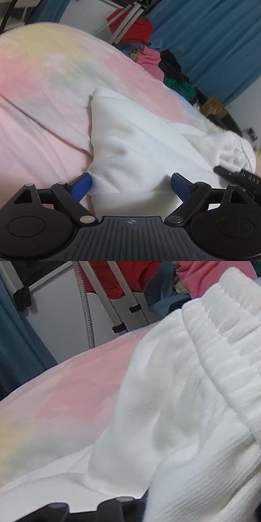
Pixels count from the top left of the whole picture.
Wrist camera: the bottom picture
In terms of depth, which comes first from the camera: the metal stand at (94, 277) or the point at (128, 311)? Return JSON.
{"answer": "metal stand at (94, 277)"}
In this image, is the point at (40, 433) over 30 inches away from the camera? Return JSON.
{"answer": false}
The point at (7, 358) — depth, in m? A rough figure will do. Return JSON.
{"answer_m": 1.87}
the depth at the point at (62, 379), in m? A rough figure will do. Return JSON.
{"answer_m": 0.55}
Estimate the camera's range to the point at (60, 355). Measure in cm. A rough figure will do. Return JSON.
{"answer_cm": 190}
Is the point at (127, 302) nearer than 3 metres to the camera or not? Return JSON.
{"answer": true}
